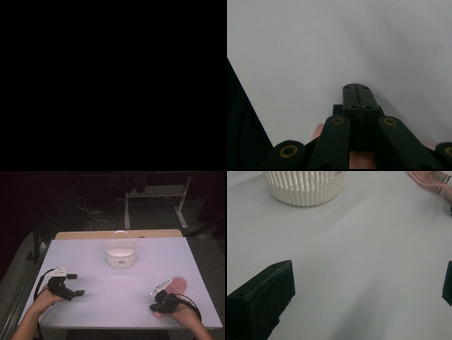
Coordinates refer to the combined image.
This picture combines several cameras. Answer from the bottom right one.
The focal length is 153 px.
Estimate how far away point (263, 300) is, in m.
0.062
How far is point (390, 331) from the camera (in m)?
0.160
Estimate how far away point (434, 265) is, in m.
0.226
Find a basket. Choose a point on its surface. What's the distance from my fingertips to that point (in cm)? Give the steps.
Where the fingertips would meet: at (368, 265), depth ≈ 11.4 cm
Basket: at (304, 186), depth ≈ 23.0 cm
Forward = object depth − fingertip depth = 23.0 − 11.4 = 11.6 cm
Right of the fingertips ≈ -8.6 cm
Down from the fingertips ≈ -11.1 cm
Total distance = √(forward² + right² + down²) = √(11.6² + (-8.6)² + (-11.1)²) = 18.2 cm
